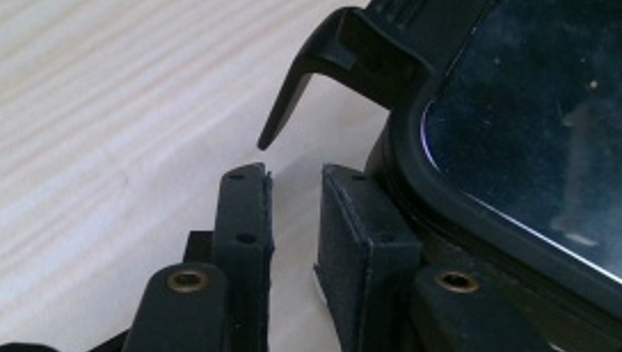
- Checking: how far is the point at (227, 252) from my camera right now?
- 79mm
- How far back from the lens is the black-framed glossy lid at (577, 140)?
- 94mm
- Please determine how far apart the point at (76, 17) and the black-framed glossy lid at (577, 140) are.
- 185mm
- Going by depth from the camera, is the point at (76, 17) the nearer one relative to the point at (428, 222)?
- No
